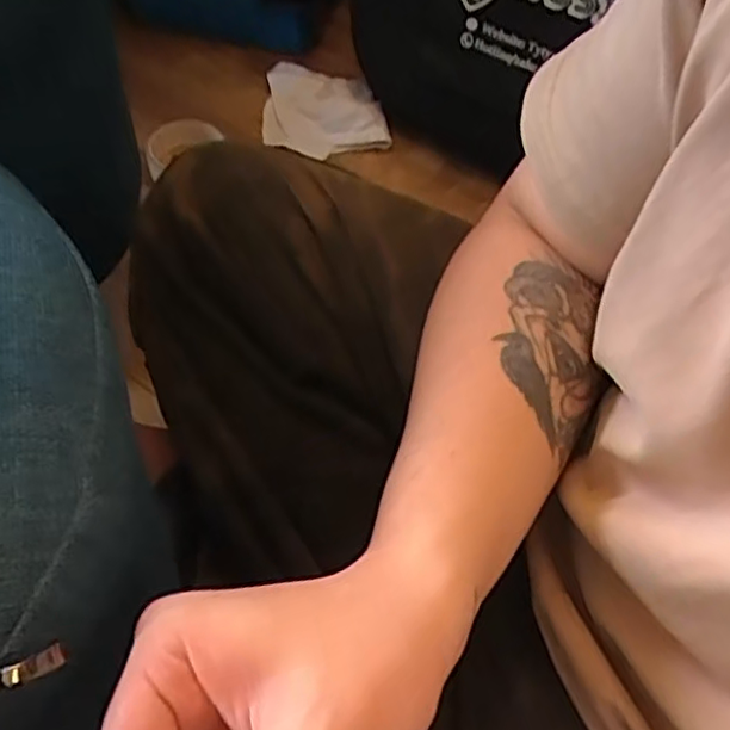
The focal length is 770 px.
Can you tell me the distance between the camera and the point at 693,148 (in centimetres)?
26.6

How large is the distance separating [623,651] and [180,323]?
0.29 m

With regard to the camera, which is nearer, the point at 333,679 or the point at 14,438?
the point at 333,679

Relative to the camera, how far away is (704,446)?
0.28m

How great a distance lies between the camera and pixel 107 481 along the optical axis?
26.6cm

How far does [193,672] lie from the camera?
0.716 ft

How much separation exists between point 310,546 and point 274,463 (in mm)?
51

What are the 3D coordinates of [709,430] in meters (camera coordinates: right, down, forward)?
(0.125, 0.024, 0.278)

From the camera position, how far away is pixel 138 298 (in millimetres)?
458

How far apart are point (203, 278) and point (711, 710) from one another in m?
0.33

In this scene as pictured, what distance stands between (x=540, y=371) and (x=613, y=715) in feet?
0.51

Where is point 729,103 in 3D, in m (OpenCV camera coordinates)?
(0.119, -0.086, 0.250)

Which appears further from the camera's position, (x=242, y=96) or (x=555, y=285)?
(x=242, y=96)

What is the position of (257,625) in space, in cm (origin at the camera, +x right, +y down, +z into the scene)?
(-3.2, 7.7, 22.7)

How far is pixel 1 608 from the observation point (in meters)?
0.22

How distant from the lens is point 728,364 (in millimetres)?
264

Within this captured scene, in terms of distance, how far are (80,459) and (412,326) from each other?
24.8 centimetres

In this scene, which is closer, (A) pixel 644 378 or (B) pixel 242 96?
(A) pixel 644 378

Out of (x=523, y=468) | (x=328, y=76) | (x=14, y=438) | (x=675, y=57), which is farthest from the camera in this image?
(x=328, y=76)

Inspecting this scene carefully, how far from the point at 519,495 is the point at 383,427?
0.14 m

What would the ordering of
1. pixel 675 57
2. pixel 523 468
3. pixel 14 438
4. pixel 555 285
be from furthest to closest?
pixel 555 285 → pixel 523 468 → pixel 675 57 → pixel 14 438

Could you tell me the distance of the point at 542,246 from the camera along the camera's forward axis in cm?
38.1

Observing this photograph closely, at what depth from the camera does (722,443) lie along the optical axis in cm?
27.7
